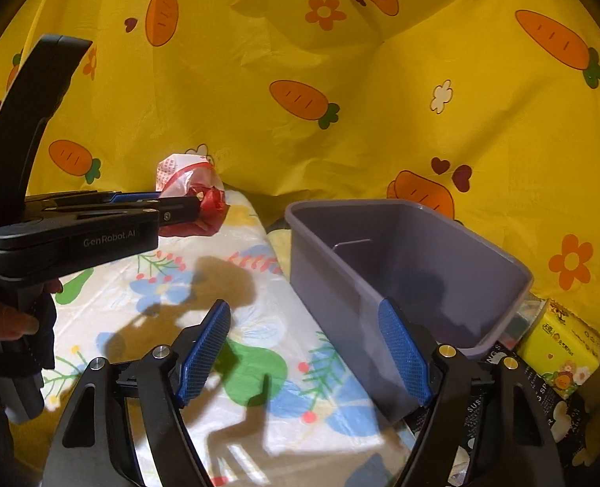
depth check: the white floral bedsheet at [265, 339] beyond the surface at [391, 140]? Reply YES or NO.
NO.
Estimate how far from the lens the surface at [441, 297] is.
313 mm.
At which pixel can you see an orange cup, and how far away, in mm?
Not in the image.
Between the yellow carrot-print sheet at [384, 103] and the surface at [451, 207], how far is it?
269 mm.
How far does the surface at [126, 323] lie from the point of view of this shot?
204 mm.
